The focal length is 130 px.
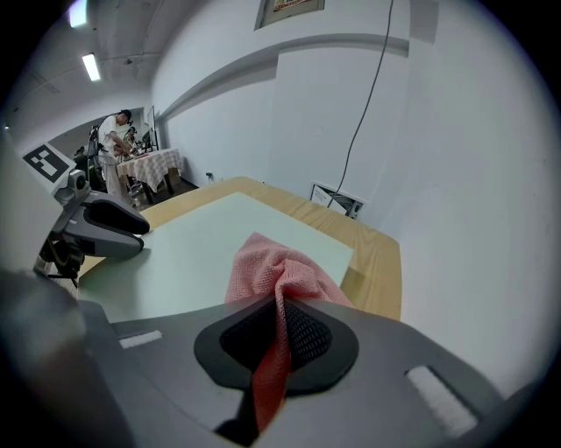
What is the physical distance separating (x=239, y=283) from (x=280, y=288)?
4.2 cm

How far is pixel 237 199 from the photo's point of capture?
0.797 ft

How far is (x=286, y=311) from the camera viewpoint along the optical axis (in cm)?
9.4

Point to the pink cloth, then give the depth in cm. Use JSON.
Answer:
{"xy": [273, 263], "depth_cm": 12.3}

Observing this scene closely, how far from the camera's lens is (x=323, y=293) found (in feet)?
0.362

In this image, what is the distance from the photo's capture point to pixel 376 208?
54.4 centimetres

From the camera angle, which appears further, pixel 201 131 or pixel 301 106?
pixel 201 131

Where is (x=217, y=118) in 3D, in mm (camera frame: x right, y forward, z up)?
(-638, 1053, 1120)

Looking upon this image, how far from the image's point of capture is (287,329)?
0.092 m

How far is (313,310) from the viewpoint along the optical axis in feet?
0.254

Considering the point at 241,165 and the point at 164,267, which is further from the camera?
the point at 241,165

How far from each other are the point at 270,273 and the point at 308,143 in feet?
2.422

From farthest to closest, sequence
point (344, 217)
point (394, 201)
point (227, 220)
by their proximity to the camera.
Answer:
point (394, 201) > point (344, 217) > point (227, 220)

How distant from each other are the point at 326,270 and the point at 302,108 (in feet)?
2.602

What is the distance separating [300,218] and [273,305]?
24.8 centimetres

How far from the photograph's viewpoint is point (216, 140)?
1211 mm

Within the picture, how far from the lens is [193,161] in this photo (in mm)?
1724

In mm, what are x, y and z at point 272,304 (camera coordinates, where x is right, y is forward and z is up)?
(-6, 94, -59)
